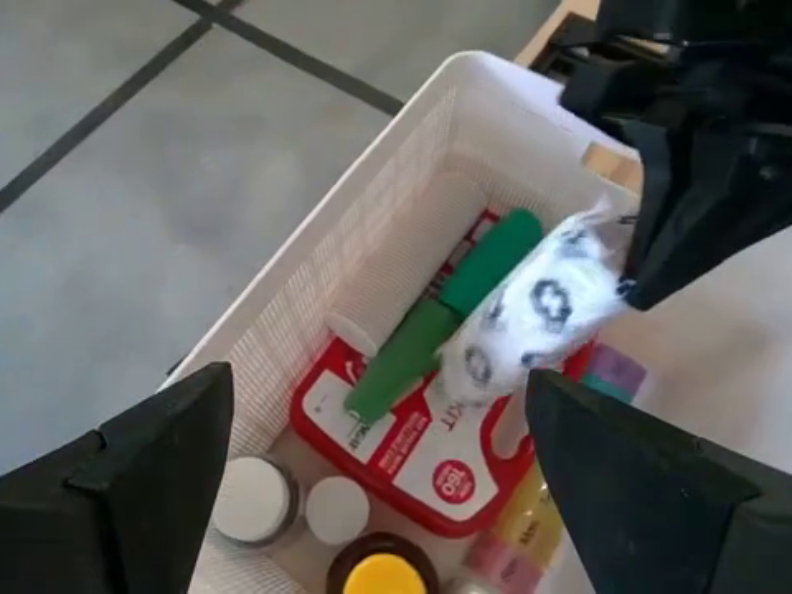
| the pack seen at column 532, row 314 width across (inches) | 2.1 |
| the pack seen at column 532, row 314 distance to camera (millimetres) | 283 |
